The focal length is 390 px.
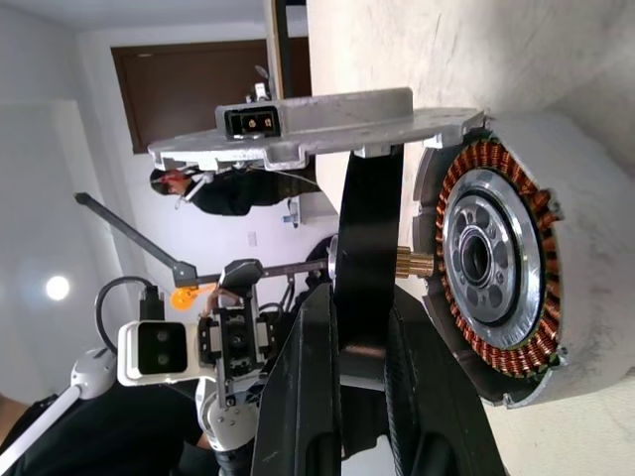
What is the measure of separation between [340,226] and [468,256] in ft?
0.25

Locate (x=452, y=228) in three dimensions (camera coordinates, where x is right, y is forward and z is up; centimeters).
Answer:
(5.3, 15.1, 0.3)

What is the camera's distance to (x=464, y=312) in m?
0.15

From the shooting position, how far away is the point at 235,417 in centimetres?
33.6

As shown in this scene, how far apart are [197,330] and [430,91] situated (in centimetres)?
22.7

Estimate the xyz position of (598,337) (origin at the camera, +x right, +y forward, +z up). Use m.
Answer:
(0.076, 0.104, -0.027)

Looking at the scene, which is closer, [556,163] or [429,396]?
[429,396]

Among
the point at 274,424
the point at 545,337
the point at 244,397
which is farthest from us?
the point at 244,397

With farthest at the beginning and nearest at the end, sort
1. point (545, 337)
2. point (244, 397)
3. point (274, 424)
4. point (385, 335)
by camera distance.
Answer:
point (244, 397) → point (545, 337) → point (385, 335) → point (274, 424)

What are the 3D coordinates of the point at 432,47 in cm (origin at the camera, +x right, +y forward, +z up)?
(6.6, 22.0, 10.7)

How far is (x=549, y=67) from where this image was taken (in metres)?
0.13

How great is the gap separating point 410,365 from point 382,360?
18mm

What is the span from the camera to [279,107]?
93mm

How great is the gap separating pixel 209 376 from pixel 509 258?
23.8 cm

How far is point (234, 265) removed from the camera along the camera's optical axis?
27.3 cm

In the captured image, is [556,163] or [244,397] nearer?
[556,163]

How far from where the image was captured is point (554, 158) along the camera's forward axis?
0.11 metres

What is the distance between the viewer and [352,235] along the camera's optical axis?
8.8 centimetres

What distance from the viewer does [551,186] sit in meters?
0.10

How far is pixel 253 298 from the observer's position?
0.29 metres

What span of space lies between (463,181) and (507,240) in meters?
0.03

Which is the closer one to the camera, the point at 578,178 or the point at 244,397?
the point at 578,178

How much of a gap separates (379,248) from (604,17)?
0.09 m
